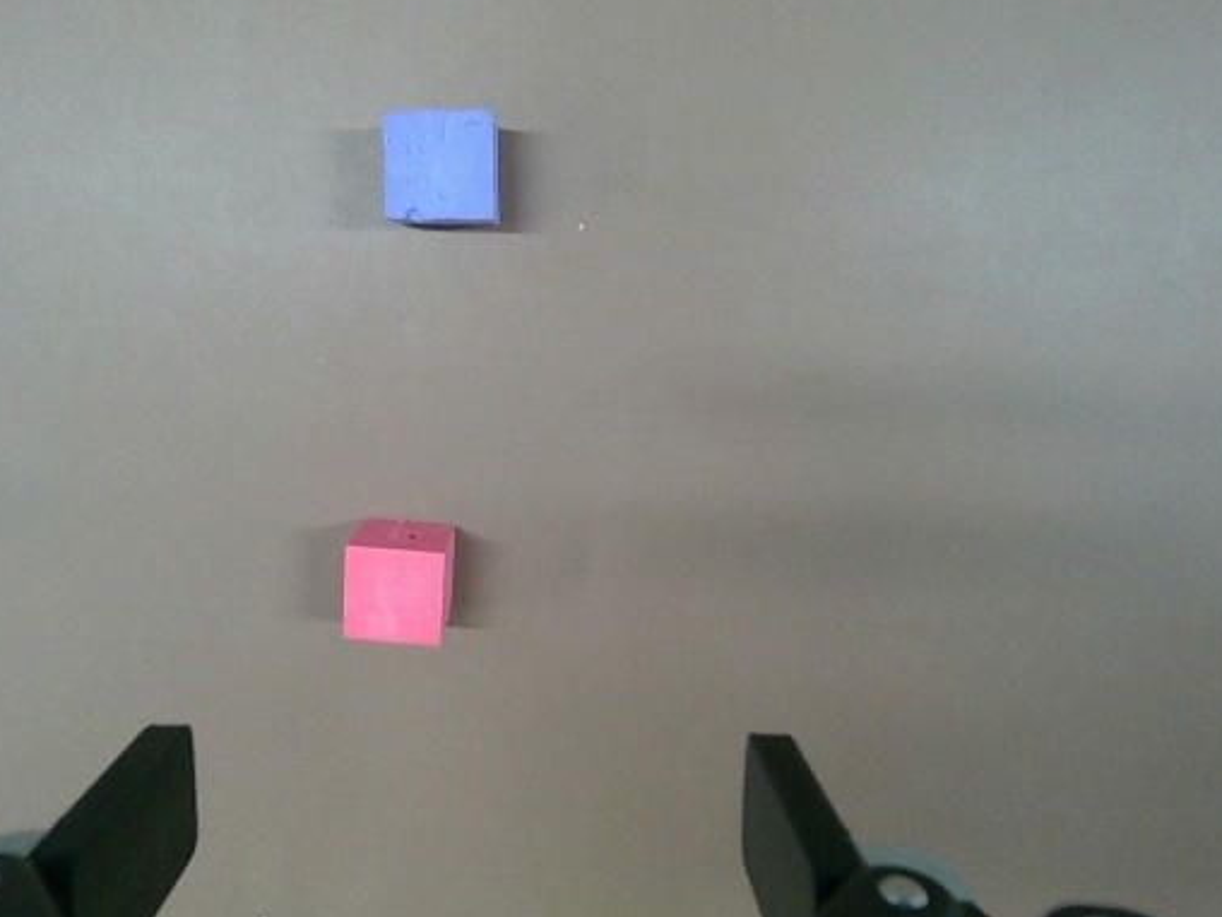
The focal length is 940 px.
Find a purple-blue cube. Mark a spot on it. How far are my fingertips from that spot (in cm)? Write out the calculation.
Where the fingertips would meet: pixel (470, 786), depth ≈ 16.4 cm
Purple-blue cube: pixel (439, 152), depth ≈ 51.5 cm
Forward = object depth - fingertip depth = 51.5 - 16.4 = 35.1 cm
Right of the fingertips ≈ -4.0 cm
Down from the fingertips ≈ -21.8 cm
Total distance = √(forward² + right² + down²) = √(35.1² + (-4.0)² + (-21.8)²) = 41.5 cm
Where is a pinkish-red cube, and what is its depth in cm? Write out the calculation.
Position in the image: (395, 557)
Edge pixels: (392, 642), (403, 520)
Apparent size = √((403 - 392)² + (642 - 520)²) = 122 px
Physical size ≈ 7.7 cm
Depth = focal length · physical size / apparent size = 940 · 7.7 / 122 = 59.3 cm
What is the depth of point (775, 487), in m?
0.603
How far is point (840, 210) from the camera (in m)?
0.572
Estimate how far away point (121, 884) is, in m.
0.124
